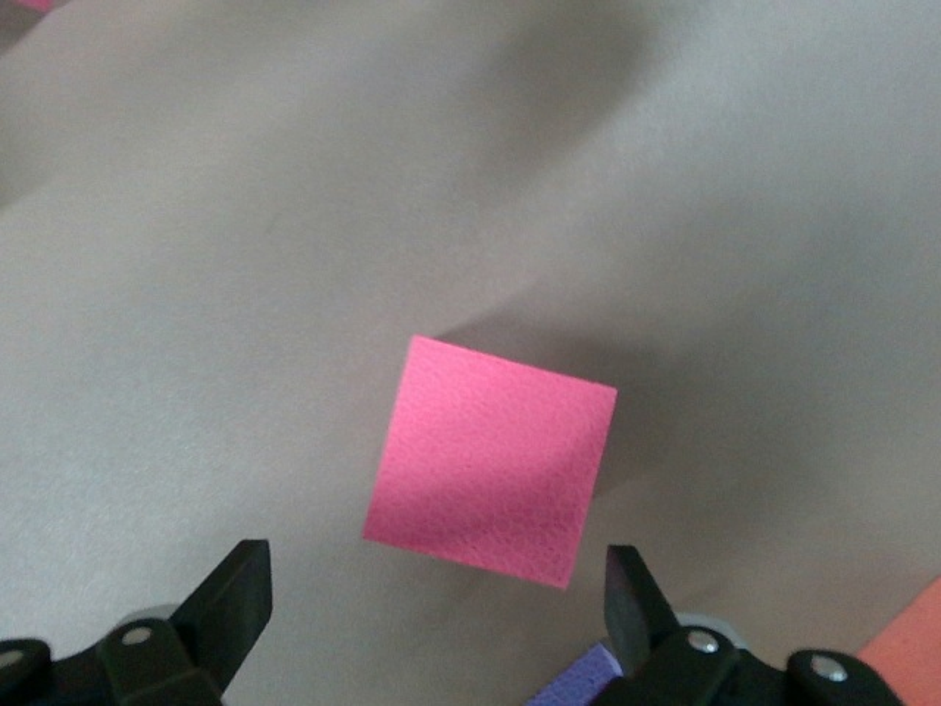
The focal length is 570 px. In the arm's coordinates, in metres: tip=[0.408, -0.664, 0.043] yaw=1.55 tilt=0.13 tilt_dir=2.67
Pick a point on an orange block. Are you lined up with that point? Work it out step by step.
Orange block: at (903, 653)
Spot straight below the gripper: (440, 528)
Error right in the image ≈ 0.173 m
Error up in the image ≈ -0.049 m
Image right, in the arm's axes = (cos(yaw), sin(yaw)) = (cos(1.55), sin(1.55)) = (0.021, 1.000)
Image up, in the arm's axes = (-sin(yaw), cos(yaw)) = (-1.000, 0.021)
Move = error right * image right + error up * image up = 0.173 * (0.021, 1.000) + (-0.049) * (-1.000, 0.021) = (0.053, 0.172) m
New position = tip + move = (0.408, -0.664) + (0.053, 0.172) = (0.461, -0.492) m
Length of the move = sqrt(0.053^2 + 0.172^2) = 0.180 m
Lined up (within 0.02 m)? 0.180 >= 0.02, so no
